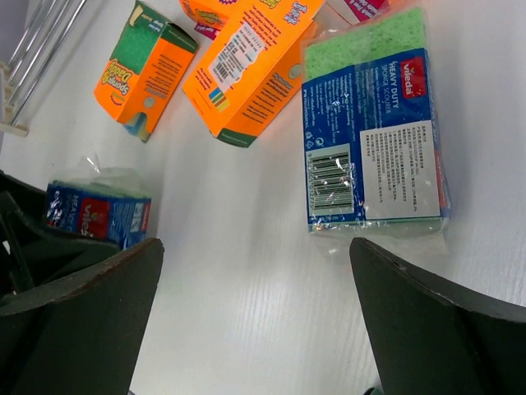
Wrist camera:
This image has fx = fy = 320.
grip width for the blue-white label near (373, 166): 7.2 cm.
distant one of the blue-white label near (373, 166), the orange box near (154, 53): The orange box.
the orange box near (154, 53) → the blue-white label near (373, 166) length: 26.0 cm.
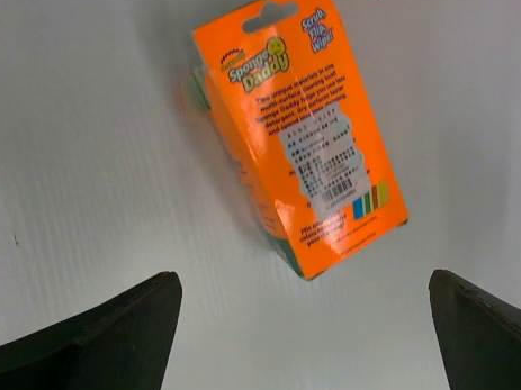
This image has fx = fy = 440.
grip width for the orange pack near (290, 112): 7.2 cm.
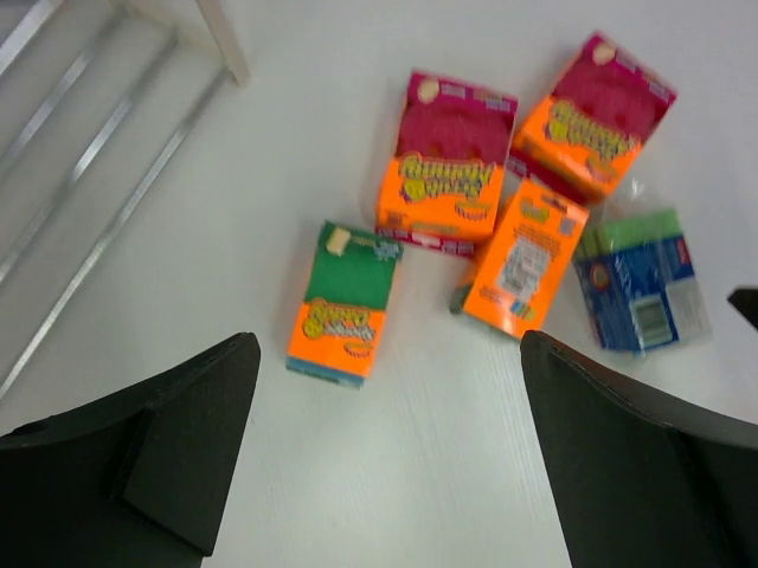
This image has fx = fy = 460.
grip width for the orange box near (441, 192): 10.0 cm.
